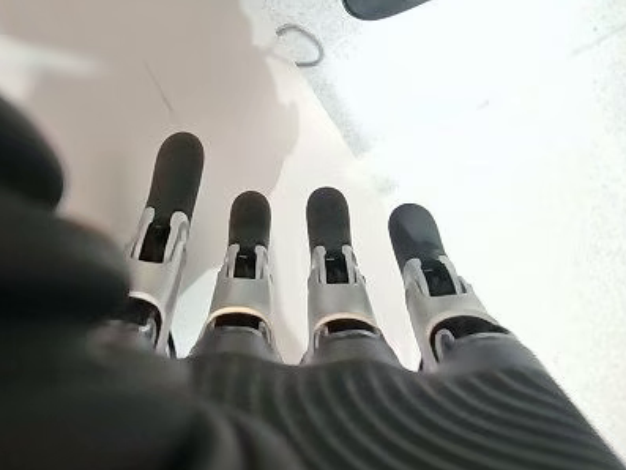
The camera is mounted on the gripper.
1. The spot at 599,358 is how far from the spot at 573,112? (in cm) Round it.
31 centimeters
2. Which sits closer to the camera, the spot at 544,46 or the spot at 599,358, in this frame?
the spot at 544,46
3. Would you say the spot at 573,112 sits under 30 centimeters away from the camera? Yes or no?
no
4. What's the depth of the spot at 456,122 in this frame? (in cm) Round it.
54 centimeters
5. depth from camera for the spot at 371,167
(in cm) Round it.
57 centimeters
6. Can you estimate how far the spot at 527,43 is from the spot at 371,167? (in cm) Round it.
20 centimeters
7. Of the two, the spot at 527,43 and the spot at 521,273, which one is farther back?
the spot at 521,273
